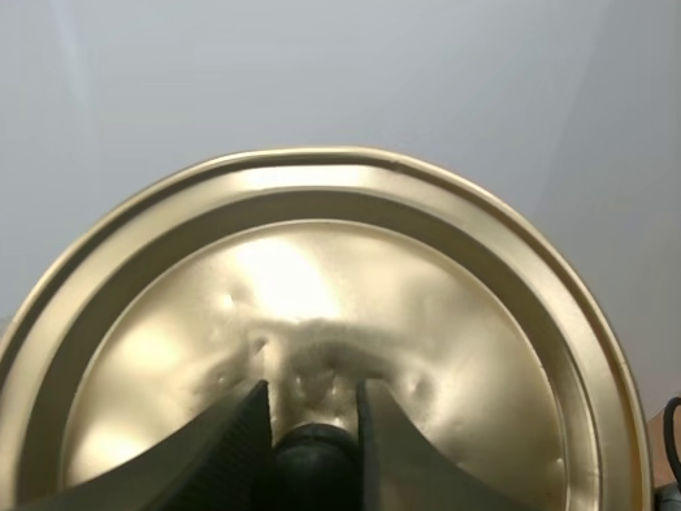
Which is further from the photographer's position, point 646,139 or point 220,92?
point 646,139

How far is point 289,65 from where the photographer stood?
18.51 inches

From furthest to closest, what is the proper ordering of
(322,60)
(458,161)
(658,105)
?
(658,105)
(458,161)
(322,60)

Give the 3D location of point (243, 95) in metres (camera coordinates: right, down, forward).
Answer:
(-0.086, -0.143, 0.461)

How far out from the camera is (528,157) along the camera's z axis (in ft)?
1.826

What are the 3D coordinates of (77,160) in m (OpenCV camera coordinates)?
(-0.216, -0.078, 0.429)

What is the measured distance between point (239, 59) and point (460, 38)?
225 mm

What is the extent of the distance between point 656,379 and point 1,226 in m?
0.775

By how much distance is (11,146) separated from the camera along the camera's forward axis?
0.414 m

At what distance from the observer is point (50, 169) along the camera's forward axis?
42.4cm

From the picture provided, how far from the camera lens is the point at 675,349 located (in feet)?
2.186

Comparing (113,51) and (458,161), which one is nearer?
(113,51)

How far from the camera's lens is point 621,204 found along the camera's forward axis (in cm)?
60.4

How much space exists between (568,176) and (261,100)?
1.168ft

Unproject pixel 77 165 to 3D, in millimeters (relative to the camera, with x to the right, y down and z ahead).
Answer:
(-217, -74, 429)

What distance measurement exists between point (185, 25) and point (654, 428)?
73.6cm

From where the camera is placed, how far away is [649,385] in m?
0.662

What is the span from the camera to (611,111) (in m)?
0.581

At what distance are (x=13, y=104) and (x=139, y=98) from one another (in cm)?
9.2

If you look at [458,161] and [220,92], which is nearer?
[220,92]

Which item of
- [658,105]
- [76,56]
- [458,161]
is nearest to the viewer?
[76,56]

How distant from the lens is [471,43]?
0.520m

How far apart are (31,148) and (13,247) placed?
81 mm
